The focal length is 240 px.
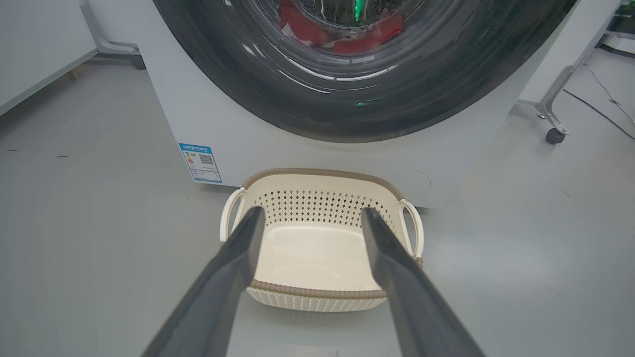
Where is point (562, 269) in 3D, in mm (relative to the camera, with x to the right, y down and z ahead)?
(534, 175, 505)

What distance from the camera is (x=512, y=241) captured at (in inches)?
21.46

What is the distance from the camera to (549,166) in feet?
2.468

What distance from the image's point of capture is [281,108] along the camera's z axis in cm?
34.1

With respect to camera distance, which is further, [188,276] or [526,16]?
[188,276]

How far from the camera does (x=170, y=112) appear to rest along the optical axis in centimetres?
39.6

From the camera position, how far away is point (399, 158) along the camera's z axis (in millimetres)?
437

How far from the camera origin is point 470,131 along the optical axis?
387 mm

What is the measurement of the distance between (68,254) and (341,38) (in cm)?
59.8

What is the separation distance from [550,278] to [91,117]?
1229 millimetres

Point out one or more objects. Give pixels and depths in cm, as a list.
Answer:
- blue label (199, 162): 48.0 cm
- washing machine door (278, 89): 33.1 cm
- clothes (302, 27): 34.7 cm
- castor leg (553, 134): 83.6 cm

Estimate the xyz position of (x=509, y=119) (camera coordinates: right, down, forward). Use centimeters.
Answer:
(75.2, -27.6, 92.8)

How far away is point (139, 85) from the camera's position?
81.2 centimetres

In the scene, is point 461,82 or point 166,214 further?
point 166,214

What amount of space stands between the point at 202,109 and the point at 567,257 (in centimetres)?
82.1

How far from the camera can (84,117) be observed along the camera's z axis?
0.669 m

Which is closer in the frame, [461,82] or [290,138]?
[461,82]

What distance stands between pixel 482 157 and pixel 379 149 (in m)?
0.518
